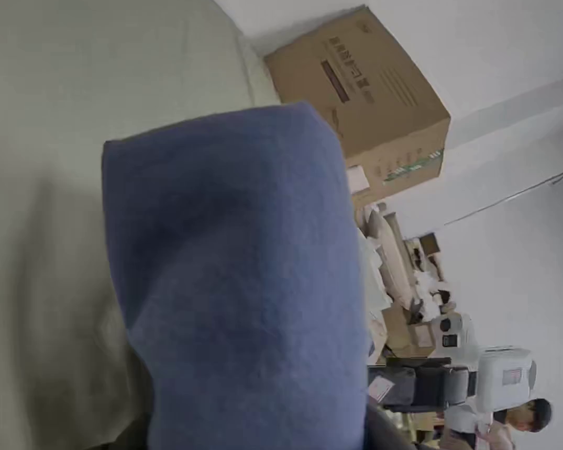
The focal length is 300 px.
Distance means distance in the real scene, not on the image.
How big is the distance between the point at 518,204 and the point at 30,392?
3.968 m

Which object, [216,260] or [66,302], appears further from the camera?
[66,302]

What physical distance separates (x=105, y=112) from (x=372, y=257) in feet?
3.159

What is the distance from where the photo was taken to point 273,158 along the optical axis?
0.203ft

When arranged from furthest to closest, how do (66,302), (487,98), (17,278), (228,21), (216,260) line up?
(487,98) > (228,21) > (66,302) > (17,278) > (216,260)

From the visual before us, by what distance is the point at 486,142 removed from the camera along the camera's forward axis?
2258 mm

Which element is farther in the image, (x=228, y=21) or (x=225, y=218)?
(x=228, y=21)

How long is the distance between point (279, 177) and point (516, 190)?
379.6 centimetres

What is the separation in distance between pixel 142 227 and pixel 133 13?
393 millimetres

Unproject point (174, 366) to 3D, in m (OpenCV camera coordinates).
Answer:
(-0.023, 0.031, 0.057)

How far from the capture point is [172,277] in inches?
2.36

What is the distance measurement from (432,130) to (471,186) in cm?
264.8

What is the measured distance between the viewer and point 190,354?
5.7 centimetres

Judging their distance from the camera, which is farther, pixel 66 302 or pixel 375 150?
pixel 375 150

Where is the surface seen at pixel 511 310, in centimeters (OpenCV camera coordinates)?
(265.0, 91.4, 266.7)

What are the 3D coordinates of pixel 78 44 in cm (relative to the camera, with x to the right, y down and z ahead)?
(-17.2, -16.2, 18.9)

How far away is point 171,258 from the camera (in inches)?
2.40

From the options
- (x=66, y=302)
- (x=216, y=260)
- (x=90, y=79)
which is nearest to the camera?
(x=216, y=260)

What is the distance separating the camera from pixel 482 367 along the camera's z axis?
0.740 ft

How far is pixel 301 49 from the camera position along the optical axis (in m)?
1.065

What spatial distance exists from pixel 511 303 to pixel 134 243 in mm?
3843

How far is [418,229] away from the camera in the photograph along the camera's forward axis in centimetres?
309.9

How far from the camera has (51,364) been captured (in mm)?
103
